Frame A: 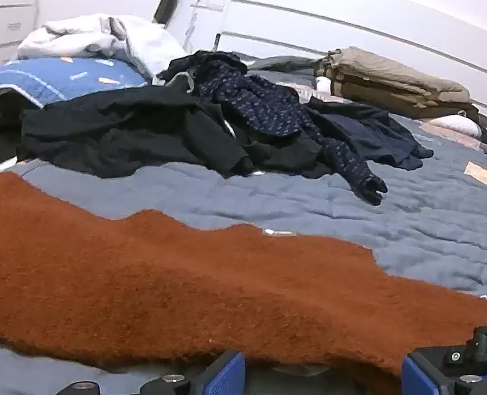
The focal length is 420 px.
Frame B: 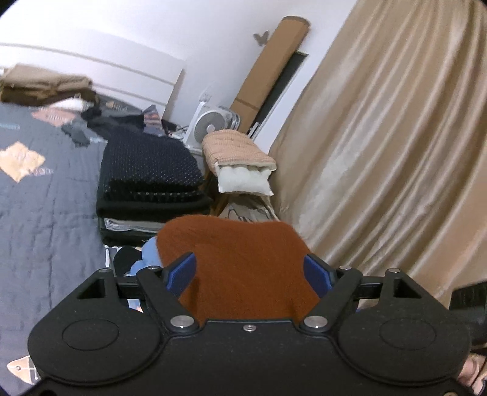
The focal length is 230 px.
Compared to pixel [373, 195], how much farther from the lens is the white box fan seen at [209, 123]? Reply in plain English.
Close to 0.581 meters.
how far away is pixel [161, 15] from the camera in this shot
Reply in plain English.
Roughly 1.058 meters.
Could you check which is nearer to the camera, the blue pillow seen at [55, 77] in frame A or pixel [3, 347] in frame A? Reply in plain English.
Pixel [3, 347] in frame A is nearer.
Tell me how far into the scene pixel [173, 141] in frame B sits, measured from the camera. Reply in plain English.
I'd say 0.542 meters.
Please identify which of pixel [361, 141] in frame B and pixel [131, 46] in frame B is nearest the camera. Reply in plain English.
Pretty sure it's pixel [361, 141] in frame B.
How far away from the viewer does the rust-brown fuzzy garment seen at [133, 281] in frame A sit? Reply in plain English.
Depth: 0.255 meters.
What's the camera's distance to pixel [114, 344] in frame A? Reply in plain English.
Around 0.233 meters.
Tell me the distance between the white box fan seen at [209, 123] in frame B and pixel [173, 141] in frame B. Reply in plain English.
They're about 0.993 meters apart.
